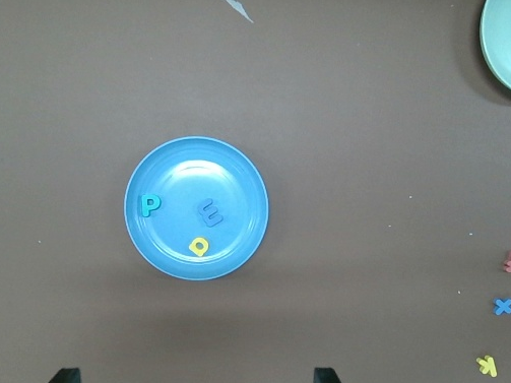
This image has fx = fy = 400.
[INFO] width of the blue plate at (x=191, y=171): 19.7 cm.
